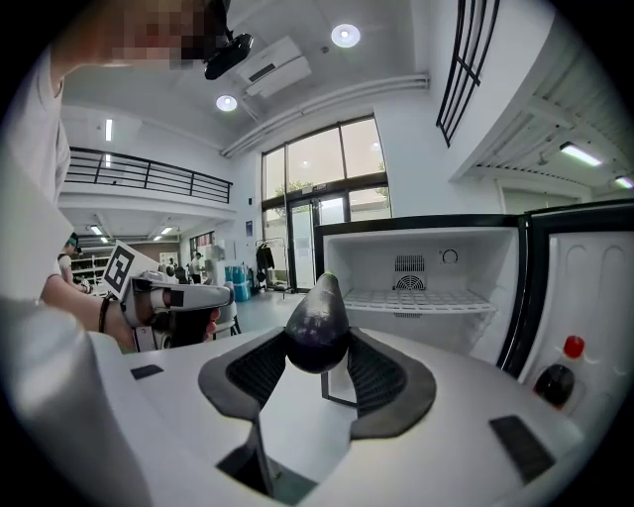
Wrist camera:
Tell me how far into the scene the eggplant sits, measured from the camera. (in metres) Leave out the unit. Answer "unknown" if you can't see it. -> 0.08
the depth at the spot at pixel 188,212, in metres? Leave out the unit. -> 3.20
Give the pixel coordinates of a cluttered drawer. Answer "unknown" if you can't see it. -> unknown
